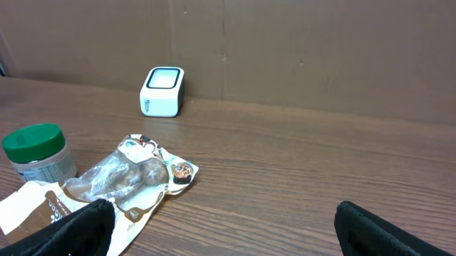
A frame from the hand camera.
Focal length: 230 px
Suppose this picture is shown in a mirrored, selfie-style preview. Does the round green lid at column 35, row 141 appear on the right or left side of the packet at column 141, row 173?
Right.

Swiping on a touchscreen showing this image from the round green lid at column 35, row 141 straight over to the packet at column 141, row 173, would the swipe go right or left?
Right.

